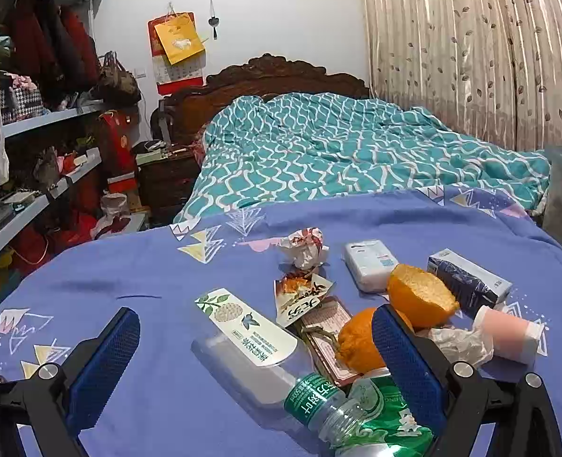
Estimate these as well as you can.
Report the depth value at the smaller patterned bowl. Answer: I don't see the smaller patterned bowl anywhere in the frame.
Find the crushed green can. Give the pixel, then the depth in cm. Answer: 384,439, 15cm
